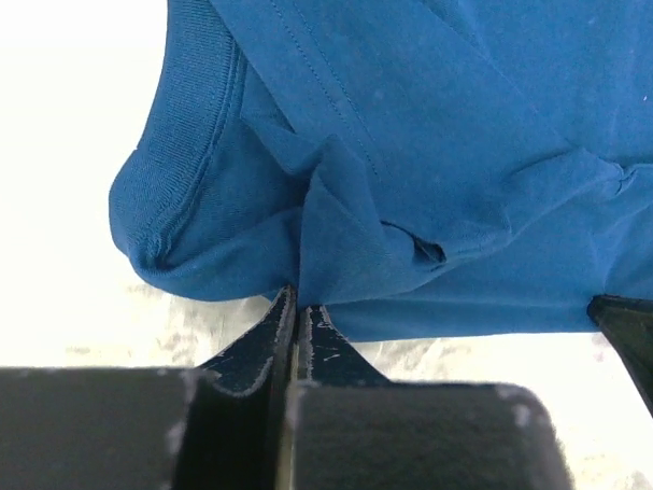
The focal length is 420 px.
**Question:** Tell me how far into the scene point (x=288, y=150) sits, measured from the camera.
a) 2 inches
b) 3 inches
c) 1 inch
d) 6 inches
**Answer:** d

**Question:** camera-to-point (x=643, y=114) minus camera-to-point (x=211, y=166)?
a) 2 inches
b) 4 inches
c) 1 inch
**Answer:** a

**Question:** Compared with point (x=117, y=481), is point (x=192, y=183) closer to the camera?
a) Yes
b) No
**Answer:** b

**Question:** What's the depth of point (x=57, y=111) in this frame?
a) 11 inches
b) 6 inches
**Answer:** b

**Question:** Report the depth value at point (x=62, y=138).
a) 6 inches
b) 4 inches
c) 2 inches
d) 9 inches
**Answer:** a

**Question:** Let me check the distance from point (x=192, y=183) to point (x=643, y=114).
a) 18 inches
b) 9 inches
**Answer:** b

